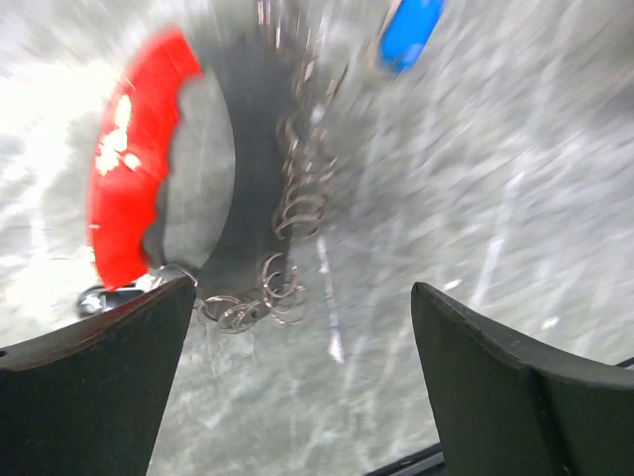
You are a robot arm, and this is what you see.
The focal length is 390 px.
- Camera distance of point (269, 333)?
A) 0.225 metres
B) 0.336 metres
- A
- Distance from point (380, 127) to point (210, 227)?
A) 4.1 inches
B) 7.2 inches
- A
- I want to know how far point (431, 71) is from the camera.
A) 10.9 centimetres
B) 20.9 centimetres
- B
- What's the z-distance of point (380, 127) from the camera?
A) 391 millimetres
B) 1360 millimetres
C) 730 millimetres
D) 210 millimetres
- D
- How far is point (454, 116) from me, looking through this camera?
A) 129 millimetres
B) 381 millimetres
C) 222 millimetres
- C
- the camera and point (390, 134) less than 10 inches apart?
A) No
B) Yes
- B
